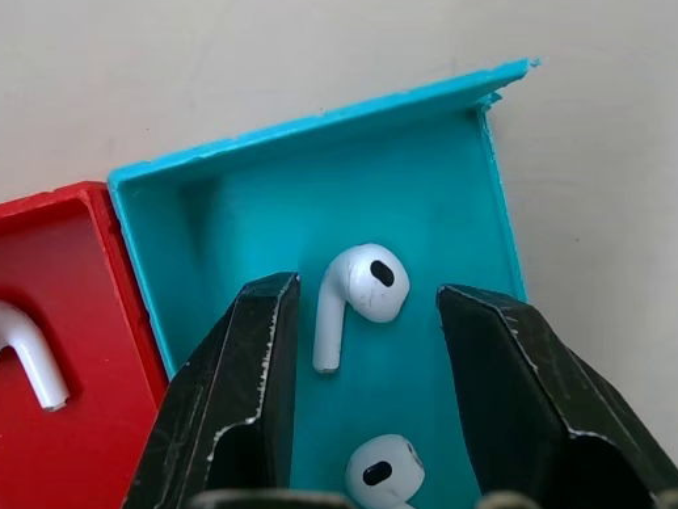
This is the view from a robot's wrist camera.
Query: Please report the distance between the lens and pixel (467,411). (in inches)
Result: About 3.6 inches from the camera.
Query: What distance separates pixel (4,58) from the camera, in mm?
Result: 118 millimeters, roughly.
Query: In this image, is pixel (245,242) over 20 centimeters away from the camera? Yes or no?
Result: No.
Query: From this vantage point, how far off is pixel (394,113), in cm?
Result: It's 9.6 centimeters away.
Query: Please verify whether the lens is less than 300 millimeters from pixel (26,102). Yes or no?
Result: Yes.
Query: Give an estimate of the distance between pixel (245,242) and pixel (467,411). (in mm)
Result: approx 59 millimeters
